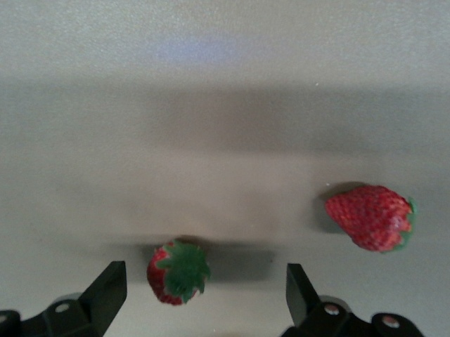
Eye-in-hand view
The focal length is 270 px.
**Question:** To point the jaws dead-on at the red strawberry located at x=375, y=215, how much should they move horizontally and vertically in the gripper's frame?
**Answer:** 3.1 in to the right; 1.7 in up

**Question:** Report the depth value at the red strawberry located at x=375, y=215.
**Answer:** About 4.8 in

